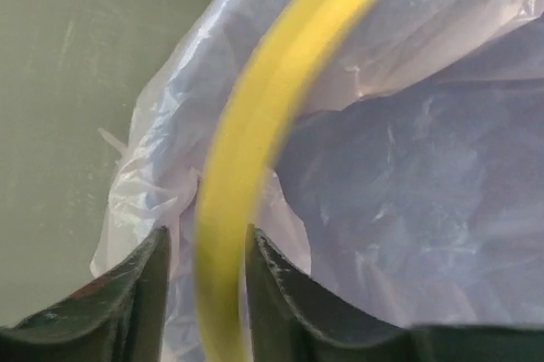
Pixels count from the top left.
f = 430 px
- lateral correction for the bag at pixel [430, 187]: Right.
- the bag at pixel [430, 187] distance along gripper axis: 103 millimetres.
